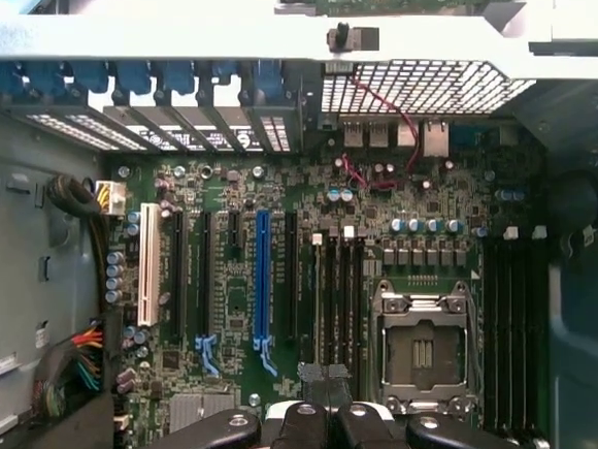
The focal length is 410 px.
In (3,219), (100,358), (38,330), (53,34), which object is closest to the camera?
(53,34)

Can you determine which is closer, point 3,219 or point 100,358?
point 3,219

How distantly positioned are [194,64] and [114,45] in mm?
41

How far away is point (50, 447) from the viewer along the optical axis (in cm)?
20.9

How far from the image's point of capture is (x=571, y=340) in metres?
0.27

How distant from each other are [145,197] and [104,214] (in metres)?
0.03

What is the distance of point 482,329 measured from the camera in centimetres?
29.4

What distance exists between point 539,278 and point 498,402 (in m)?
0.09

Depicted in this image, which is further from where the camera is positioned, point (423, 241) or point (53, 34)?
point (423, 241)

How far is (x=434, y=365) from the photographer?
0.29m

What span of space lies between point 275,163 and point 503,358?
218 millimetres

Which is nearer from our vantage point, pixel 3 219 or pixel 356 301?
pixel 3 219

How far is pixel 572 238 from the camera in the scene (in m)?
0.27

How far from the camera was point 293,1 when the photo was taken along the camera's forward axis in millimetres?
282

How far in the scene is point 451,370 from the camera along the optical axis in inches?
11.44

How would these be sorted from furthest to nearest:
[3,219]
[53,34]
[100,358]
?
[100,358]
[3,219]
[53,34]

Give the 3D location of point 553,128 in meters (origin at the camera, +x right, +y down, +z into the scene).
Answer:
(0.146, -0.055, 0.228)

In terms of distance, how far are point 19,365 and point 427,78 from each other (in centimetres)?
26.6

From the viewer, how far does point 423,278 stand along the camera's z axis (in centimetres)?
29.6

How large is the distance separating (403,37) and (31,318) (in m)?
0.24

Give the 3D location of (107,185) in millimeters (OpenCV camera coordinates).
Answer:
(-132, -27, 281)

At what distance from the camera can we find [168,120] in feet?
0.73

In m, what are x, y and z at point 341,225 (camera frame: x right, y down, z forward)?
(0.031, 0.001, 0.295)
